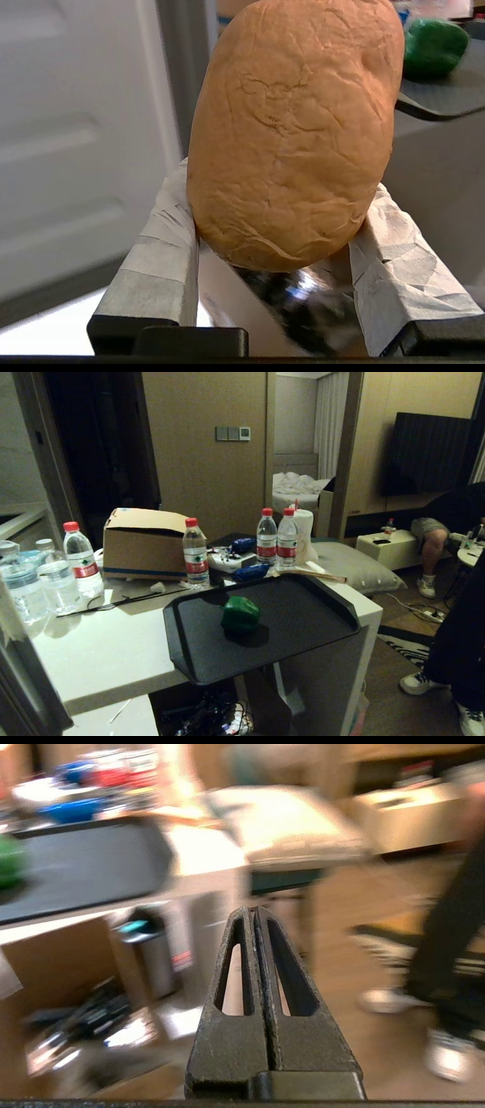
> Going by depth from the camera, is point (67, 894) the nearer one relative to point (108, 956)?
yes
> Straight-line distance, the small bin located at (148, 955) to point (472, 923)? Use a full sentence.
The segment joining the small bin located at (148, 955) and point (472, 923) has a length of 98.1 centimeters.
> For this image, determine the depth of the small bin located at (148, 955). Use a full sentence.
The small bin located at (148, 955) sits 113.5 centimeters from the camera.
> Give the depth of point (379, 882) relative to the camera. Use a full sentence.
Point (379, 882) appears at a camera distance of 191.0 centimeters.
